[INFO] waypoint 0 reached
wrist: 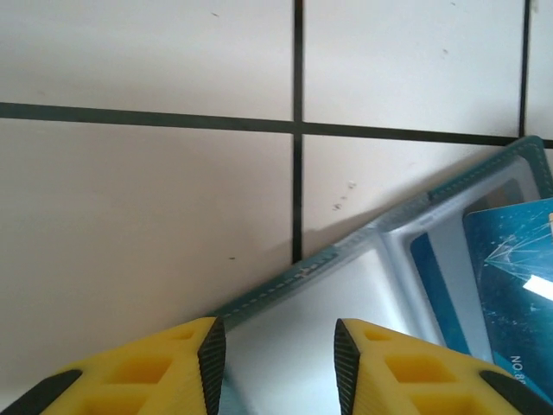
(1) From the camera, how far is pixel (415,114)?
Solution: Its depth is about 12.4cm.
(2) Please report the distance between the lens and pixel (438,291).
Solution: Approximately 11.9cm.
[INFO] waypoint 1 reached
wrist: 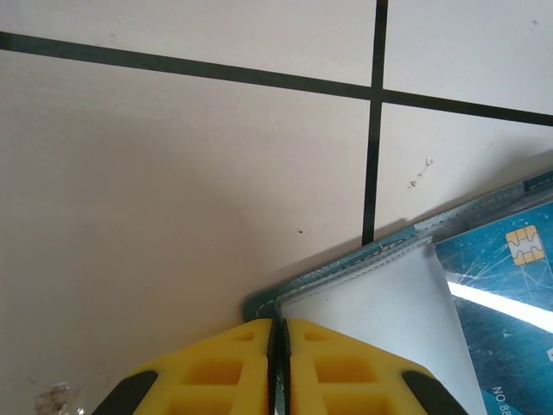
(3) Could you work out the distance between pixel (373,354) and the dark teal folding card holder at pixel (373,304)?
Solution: Close to 3.7cm.
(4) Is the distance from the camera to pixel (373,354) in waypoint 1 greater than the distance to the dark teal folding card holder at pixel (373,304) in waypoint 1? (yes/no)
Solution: no
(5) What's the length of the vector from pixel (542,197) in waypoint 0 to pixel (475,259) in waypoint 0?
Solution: approx 4.9cm
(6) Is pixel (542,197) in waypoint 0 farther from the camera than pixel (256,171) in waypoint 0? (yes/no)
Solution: yes
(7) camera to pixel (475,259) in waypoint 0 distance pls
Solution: Approximately 12.4cm.
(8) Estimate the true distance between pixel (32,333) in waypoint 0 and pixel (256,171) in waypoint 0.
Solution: They're about 7.7cm apart.
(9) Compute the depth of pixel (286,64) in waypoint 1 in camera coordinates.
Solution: That's 9.4cm.
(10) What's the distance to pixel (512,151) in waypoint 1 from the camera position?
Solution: It's 11.6cm away.
